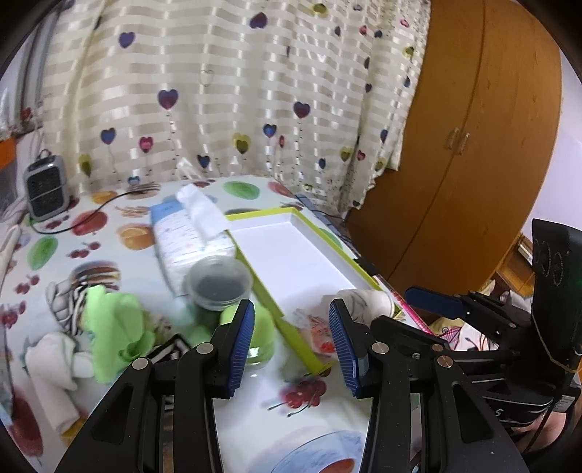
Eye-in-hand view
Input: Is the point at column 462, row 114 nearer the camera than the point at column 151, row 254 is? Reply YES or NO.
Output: NO
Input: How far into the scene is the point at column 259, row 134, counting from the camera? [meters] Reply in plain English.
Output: I'd say 0.646 metres.
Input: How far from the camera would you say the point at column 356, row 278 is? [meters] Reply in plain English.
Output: Roughly 0.337 metres from the viewpoint.
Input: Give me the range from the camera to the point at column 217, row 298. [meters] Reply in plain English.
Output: It's roughly 0.203 metres from the lens.
